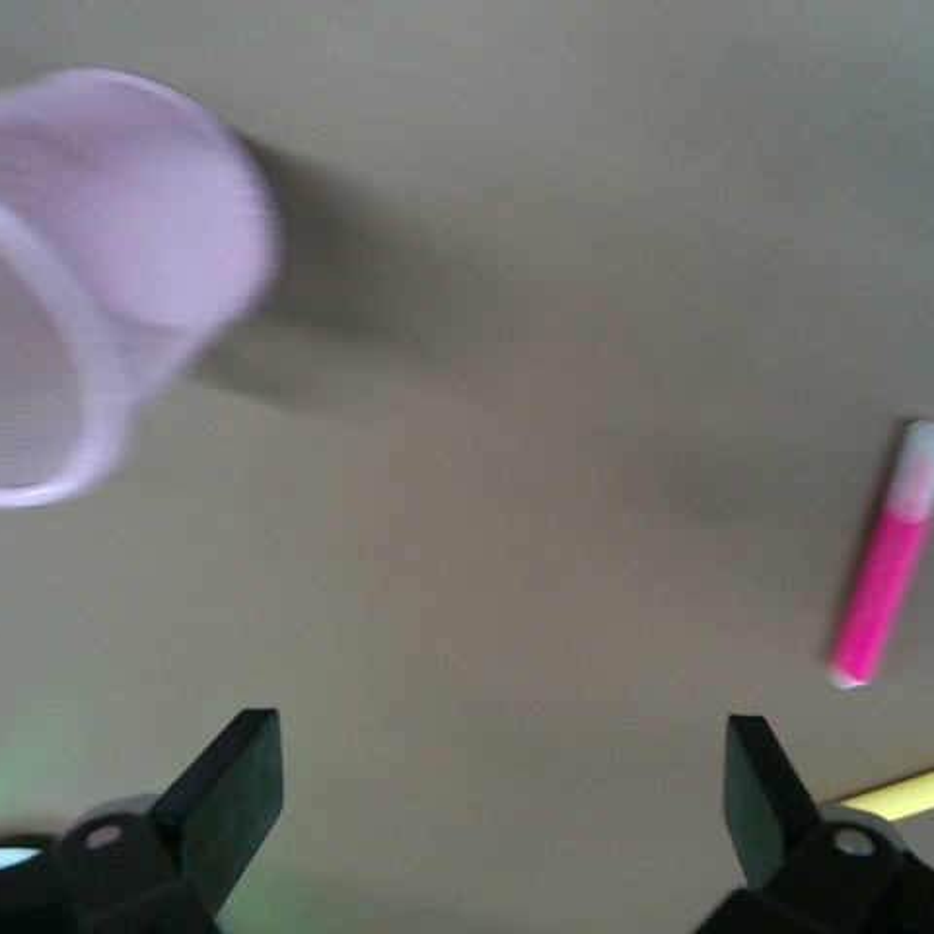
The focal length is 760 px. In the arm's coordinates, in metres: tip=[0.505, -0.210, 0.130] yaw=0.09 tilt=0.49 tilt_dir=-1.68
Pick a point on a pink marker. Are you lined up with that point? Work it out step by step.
Pink marker: at (931, 442)
Spot straight below the gripper: (558, 447)
Gap right in the picture ≈ 0.129 m
Gap up in the picture ≈ 0.008 m
Picture right, in the arm's axes = (cos(yaw), sin(yaw)) = (cos(0.09), sin(0.09)) = (0.996, 0.090)
Picture up, in the arm's axes = (-sin(yaw), cos(yaw)) = (-0.090, 0.996)
Move = gap right × picture right + gap up × picture up = 0.129 × (0.996, 0.090) + 0.008 × (-0.090, 0.996) = (0.128, 0.020) m
New position = tip + move = (0.505, -0.210) + (0.128, 0.020) = (0.633, -0.190) m
Distance to move = √(0.128² + 0.020²) = 0.130 m
Lined up (within 0.02 m)? 0.130 ≥ 0.02, so no
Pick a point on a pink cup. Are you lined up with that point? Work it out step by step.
Pink cup: at (102, 238)
Spot straight below the gripper: (558, 447)
Gap right in the picture ≈ -0.141 m
Gap up in the picture ≈ 0.080 m
Picture right, in the arm's axes = (cos(yaw), sin(yaw)) = (cos(0.09), sin(0.09)) = (0.996, 0.090)
Picture up, in the arm's axes = (-sin(yaw), cos(yaw)) = (-0.090, 0.996)
Move = gap right × picture right + gap up × picture up = -0.141 × (0.996, 0.090) + 0.080 × (-0.090, 0.996) = (-0.148, 0.067) m
New position = tip + move = (0.505, -0.210) + (-0.148, 0.067) = (0.357, -0.143) m
Distance to move = √((-0.148)² + 0.067²) = 0.162 m
Lined up (within 0.02 m)? 0.162 ≥ 0.02, so no
